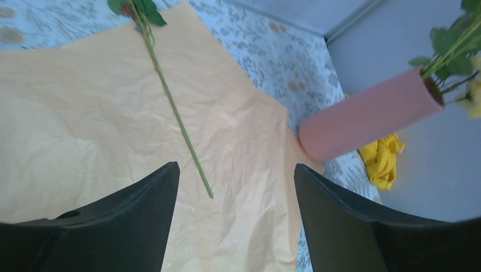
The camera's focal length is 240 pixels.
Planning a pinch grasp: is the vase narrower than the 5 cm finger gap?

No

